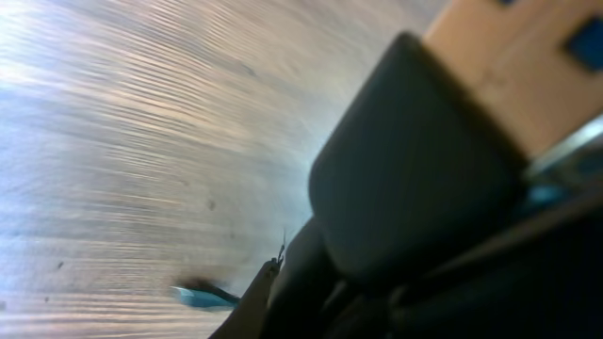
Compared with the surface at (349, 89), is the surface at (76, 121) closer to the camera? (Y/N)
Y

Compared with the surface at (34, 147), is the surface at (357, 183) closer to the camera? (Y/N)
Y

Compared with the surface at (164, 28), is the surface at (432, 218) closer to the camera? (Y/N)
Y

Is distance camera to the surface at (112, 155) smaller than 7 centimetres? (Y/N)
N

